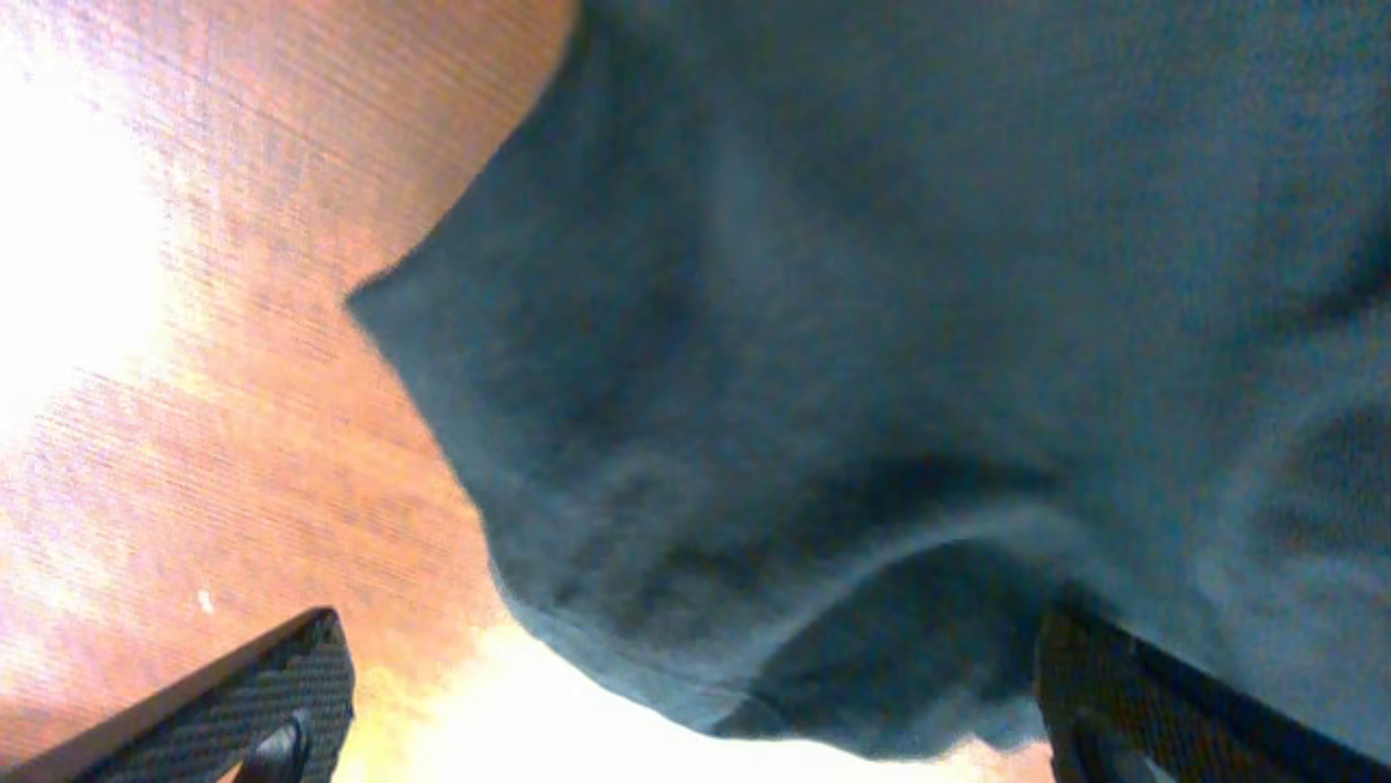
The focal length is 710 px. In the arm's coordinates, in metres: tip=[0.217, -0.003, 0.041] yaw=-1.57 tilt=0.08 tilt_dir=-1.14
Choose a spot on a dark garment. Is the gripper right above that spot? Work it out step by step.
Dark garment: pixel (881, 325)
Where the gripper would land: (677, 468)
Error right in the picture ~ 0.040 m
Error up in the picture ~ 0.027 m
Picture right, in the arm's axes = (cos(yaw), sin(yaw)) = (cos(-1.57), sin(-1.57)) = (0.001, -1.000)
Picture up, in the arm's axes = (-sin(yaw), cos(yaw)) = (1.000, 0.001)
Move = error right * picture right + error up * picture up = 0.040 * (0.001, -1.000) + 0.027 * (1.000, 0.001) = (0.027, -0.040) m
New position = tip + move = (0.217, -0.003) + (0.027, -0.040) = (0.244, -0.043) m
Distance to move = sqrt(0.027**2 + (-0.040)**2) = 0.048 m
Lined up (within 0.02 m)? 0.048 >= 0.02, so no
